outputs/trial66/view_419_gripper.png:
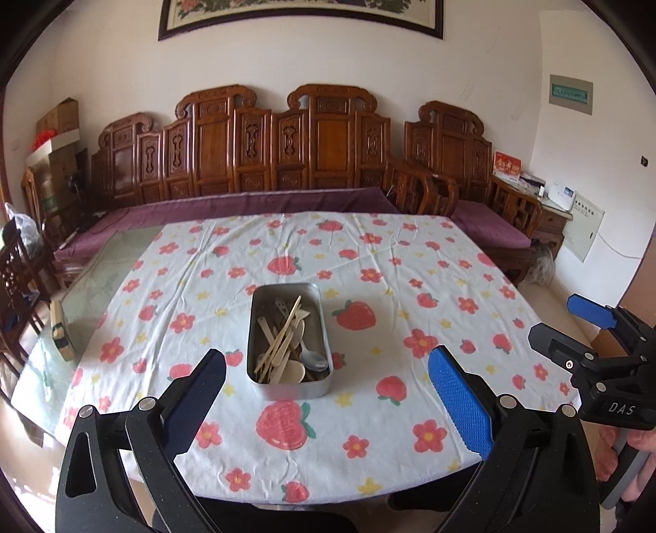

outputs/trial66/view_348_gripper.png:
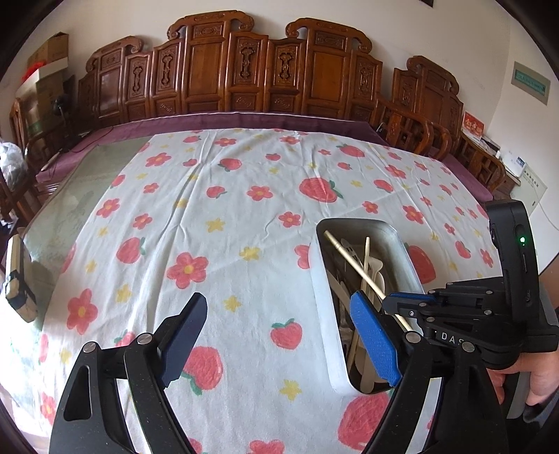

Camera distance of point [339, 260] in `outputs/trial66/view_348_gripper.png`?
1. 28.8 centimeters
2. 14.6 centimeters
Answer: 1.
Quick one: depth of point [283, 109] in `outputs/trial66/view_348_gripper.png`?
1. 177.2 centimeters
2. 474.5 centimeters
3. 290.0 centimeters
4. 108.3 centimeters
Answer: 4.
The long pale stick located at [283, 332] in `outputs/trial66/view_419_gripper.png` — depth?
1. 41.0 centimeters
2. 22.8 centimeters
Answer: 1.
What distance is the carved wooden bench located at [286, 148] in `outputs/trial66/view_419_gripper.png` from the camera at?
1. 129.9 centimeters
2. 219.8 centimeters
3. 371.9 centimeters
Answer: 1.
